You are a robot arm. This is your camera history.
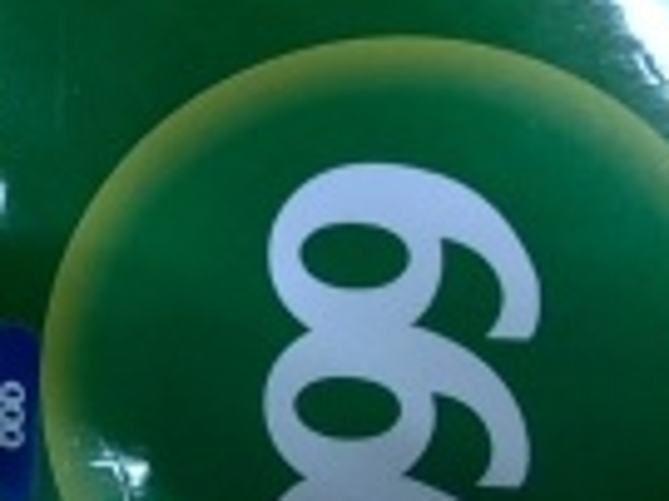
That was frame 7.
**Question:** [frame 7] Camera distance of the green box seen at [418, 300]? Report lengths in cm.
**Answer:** 8.1cm.

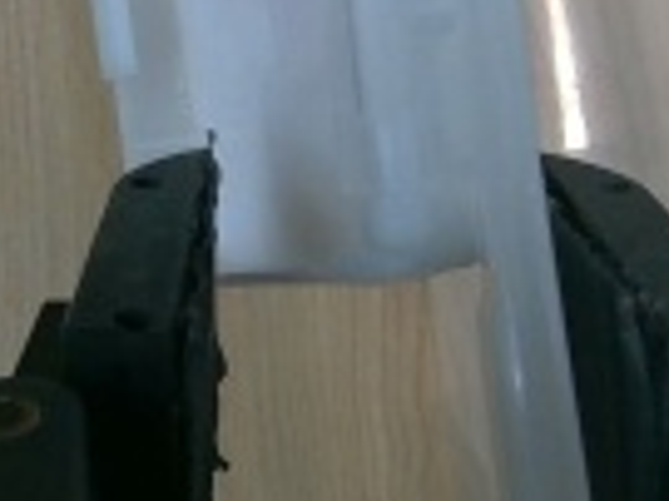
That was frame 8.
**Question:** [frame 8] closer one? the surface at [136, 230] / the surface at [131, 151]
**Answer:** The surface at [136, 230].

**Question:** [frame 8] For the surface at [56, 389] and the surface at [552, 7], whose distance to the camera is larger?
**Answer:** The surface at [552, 7].

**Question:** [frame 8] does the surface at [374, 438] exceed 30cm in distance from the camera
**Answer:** No.

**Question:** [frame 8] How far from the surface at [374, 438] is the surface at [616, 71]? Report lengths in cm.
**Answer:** 7.0cm.

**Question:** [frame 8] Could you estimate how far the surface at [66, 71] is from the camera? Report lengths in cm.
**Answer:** 17.0cm.

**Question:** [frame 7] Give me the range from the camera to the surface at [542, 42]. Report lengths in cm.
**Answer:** 7.7cm.

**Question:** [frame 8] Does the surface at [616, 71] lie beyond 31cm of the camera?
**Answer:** No.

